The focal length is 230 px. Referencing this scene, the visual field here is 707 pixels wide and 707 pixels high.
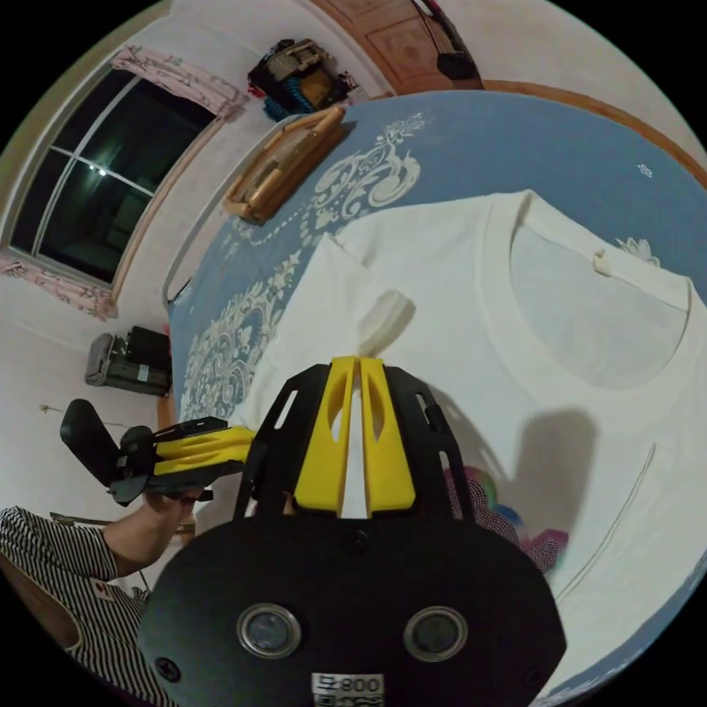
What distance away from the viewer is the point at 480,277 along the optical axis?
23.7 cm

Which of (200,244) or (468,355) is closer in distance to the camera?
(468,355)

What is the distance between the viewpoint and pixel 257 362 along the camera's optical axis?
17.23 inches

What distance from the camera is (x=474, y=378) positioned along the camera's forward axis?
209mm

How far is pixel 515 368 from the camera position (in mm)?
193

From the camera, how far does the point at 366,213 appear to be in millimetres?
380

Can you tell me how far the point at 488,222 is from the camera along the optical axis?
0.778ft

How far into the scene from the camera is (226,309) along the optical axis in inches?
23.93

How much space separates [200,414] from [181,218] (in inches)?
150.02

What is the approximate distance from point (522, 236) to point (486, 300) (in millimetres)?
103

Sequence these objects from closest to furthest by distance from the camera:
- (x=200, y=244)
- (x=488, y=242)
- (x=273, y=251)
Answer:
(x=488, y=242) < (x=273, y=251) < (x=200, y=244)

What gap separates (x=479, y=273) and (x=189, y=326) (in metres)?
0.982

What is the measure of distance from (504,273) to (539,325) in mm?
73

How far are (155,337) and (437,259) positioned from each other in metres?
4.199

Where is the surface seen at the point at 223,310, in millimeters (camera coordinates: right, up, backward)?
(-384, 130, -616)

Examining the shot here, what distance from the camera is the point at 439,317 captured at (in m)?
0.252

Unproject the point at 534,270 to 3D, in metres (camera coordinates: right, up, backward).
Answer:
(0.202, 0.096, -0.201)

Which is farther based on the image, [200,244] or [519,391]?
[200,244]

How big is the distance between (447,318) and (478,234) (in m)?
0.123

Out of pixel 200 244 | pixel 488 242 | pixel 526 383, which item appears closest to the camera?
pixel 526 383

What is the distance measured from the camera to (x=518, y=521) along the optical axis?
147 millimetres

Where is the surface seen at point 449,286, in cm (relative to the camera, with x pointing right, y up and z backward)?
(11.5, 8.1, -25.6)

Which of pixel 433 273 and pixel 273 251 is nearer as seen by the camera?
pixel 433 273
